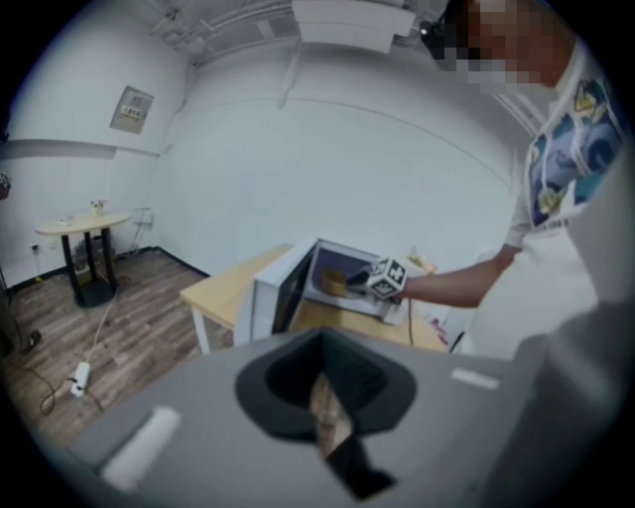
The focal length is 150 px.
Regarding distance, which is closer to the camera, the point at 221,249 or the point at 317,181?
the point at 317,181

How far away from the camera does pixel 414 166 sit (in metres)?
1.054

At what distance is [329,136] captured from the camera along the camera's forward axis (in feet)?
3.606

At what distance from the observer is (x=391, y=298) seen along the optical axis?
380 mm

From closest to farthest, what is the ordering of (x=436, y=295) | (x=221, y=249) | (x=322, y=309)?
(x=436, y=295)
(x=322, y=309)
(x=221, y=249)

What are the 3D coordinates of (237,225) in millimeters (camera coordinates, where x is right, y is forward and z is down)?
(-830, 1394, -286)

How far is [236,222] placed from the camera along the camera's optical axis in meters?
1.389

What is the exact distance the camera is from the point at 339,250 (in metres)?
0.505

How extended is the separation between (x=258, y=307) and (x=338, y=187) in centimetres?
122.0

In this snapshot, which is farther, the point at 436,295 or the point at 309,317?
the point at 309,317

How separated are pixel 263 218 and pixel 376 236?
1038 mm

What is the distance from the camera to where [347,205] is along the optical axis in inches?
47.73

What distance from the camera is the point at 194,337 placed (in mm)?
871

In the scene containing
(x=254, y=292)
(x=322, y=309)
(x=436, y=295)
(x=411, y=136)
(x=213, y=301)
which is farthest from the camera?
(x=411, y=136)

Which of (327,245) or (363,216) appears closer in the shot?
(327,245)

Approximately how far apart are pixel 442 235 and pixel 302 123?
162.6cm

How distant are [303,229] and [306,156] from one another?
0.653 meters

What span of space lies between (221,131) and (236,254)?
1397 millimetres

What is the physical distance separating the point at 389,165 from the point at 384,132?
313mm

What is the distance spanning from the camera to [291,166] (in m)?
1.200

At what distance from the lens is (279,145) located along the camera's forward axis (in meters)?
1.169

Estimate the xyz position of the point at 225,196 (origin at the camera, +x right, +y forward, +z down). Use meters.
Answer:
(-0.969, 1.345, -0.590)

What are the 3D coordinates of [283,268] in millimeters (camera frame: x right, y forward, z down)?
(-48, 196, 19)
